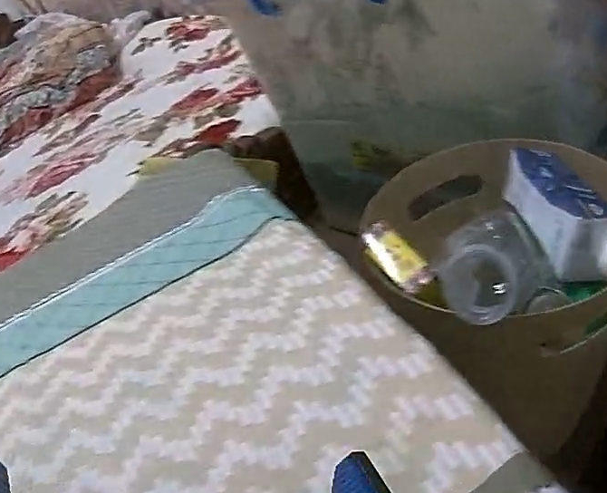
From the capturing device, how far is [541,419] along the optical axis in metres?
0.38

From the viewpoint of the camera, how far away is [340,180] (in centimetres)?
71.8

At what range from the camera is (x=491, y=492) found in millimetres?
211

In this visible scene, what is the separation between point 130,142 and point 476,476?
0.91m

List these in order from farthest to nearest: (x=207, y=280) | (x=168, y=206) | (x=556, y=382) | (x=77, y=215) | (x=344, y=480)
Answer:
1. (x=77, y=215)
2. (x=168, y=206)
3. (x=207, y=280)
4. (x=556, y=382)
5. (x=344, y=480)

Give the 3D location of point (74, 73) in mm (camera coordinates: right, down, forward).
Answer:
(-643, -530, 1499)

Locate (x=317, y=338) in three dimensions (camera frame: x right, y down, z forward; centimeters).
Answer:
(0.9, 5.3, 32.1)

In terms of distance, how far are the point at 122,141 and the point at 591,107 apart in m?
0.82

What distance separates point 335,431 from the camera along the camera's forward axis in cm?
26.4

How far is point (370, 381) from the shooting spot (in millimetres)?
283

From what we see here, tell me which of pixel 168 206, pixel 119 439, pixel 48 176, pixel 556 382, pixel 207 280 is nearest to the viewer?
pixel 119 439

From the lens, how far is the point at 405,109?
0.56 m

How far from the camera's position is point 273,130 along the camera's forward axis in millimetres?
810

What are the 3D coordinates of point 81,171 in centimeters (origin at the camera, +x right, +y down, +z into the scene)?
(-40.8, -14.9, 98.7)

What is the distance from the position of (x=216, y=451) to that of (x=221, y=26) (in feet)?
4.71

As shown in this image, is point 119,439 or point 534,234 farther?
point 534,234

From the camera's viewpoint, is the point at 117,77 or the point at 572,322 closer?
the point at 572,322

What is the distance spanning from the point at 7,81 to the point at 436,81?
1.66 metres

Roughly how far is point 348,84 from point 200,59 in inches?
34.94

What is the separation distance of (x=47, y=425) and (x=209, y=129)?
643 mm

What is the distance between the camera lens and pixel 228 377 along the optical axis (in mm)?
318

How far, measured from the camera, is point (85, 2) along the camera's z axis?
191.3 centimetres

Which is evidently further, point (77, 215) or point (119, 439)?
point (77, 215)
